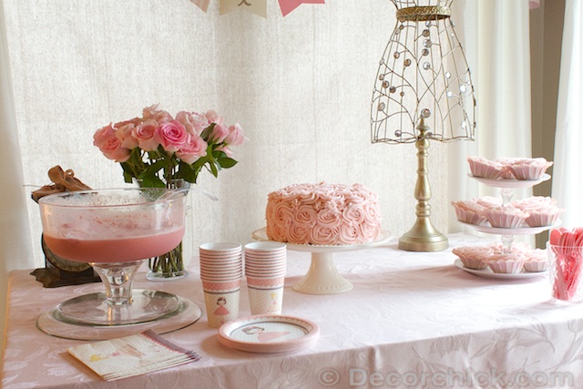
The actual length of the gold lamp stand at (423, 209) is close to 1 ft.
The estimate for the length of the white cake stand at (322, 264) is 1 ft.
Going straight from the bouquet of pink roses at (169, 145) to the glass pedestal bowl at (114, 250) covers 1 ft.
The bouquet of pink roses sits 7 ft from the camera.
The longest side of the glass charger plate at (120, 331) is approximately 1 ft.
The distance between the lens and the glass charger plate at (120, 331) is 6 ft.
Lengthwise, the bouquet of pink roses comes in at around 1 ft.
